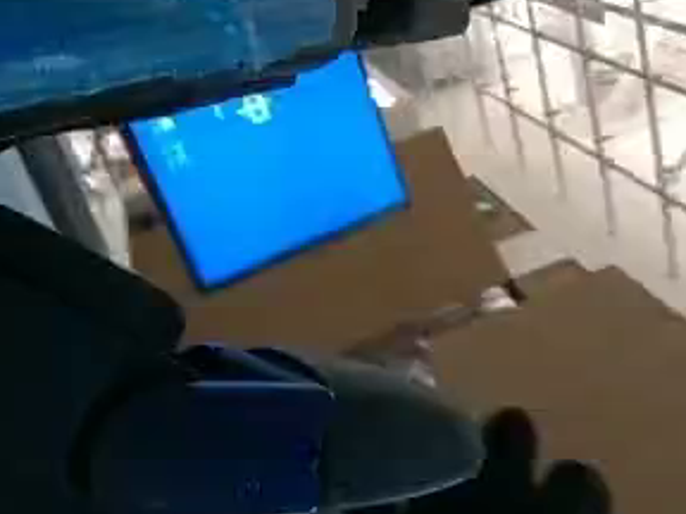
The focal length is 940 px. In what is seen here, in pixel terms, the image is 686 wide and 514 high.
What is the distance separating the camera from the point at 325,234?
1424 mm

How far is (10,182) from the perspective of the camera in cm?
108.0

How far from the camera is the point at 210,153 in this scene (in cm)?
131.7

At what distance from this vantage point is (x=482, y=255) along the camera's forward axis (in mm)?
3700

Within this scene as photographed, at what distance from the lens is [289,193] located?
4.527 feet

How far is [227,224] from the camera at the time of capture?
1366 mm

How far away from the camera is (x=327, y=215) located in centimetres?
141.4
